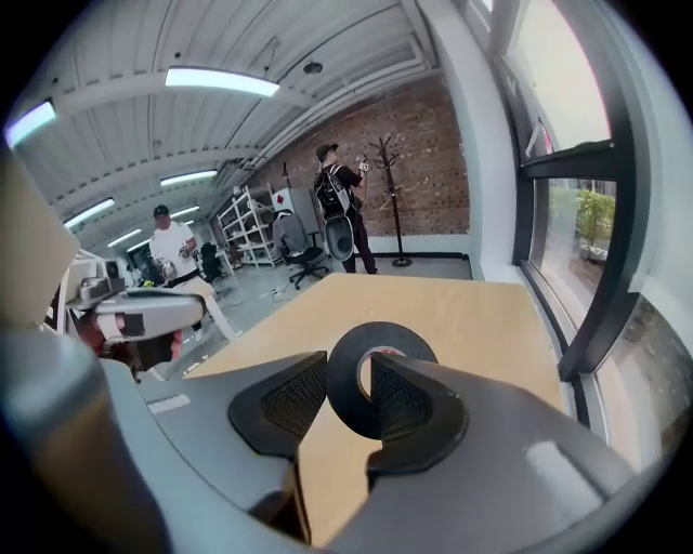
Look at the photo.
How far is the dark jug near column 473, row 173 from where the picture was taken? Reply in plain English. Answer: I'd need a view that shows the dark jug, and this one doesn't.
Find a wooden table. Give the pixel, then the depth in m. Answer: column 475, row 314, 0.26 m
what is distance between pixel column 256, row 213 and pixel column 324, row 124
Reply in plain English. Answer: That's roughly 2.49 m.
